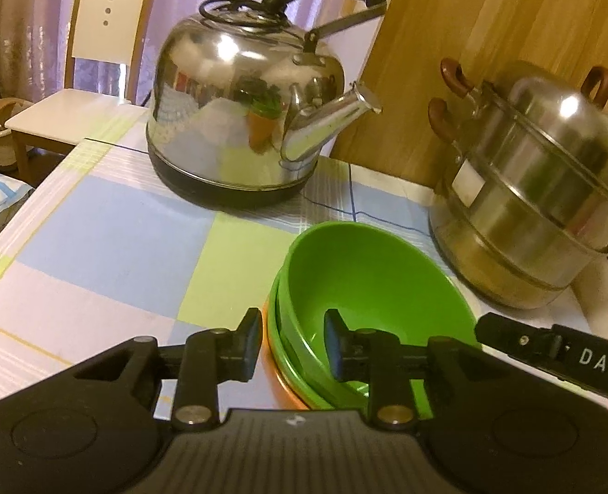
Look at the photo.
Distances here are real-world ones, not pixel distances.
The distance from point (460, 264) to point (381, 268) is 208 mm.
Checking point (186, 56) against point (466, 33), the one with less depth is point (186, 56).
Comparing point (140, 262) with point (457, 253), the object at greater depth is point (457, 253).
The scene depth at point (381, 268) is 258 mm.
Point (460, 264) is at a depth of 411 mm.
